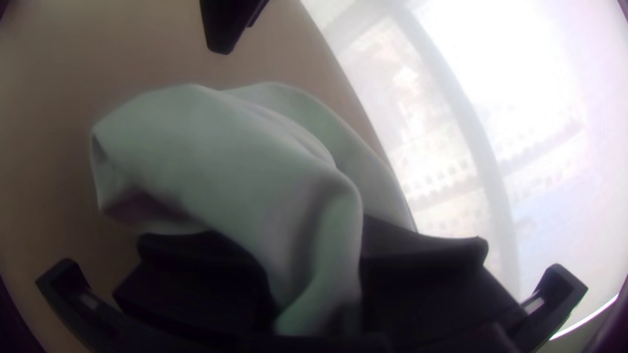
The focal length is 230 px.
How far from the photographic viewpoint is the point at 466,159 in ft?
1.554

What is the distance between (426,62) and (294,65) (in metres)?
0.406

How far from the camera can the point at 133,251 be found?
0.083 m

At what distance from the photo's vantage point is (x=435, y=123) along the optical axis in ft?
1.692

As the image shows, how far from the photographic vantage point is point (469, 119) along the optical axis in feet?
1.494

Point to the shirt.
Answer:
(223, 157)

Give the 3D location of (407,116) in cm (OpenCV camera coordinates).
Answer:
(24.6, -8.9, 56.0)

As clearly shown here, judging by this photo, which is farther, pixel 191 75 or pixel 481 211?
pixel 481 211

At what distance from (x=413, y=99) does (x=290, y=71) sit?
40.1 cm

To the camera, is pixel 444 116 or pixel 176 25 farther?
pixel 444 116

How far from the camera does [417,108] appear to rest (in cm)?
54.1

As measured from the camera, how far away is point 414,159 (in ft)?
1.842

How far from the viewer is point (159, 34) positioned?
0.509ft

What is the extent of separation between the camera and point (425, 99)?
1.714ft

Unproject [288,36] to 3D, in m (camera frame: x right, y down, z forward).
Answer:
(-0.039, -0.171, 0.306)

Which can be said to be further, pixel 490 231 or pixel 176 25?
pixel 490 231

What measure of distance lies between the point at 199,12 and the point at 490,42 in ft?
1.966

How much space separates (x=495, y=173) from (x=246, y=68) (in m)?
0.580
